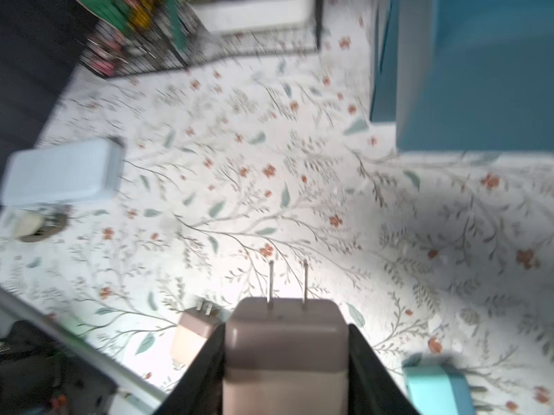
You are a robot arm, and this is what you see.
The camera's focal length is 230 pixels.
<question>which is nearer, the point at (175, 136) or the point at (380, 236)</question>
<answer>point at (380, 236)</answer>
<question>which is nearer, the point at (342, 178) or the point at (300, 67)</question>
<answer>point at (342, 178)</answer>
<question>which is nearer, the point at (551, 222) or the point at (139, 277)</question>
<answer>point at (551, 222)</answer>
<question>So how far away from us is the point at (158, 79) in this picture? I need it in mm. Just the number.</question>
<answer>406</answer>
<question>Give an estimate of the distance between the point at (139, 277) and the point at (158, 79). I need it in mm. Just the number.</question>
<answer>301</answer>
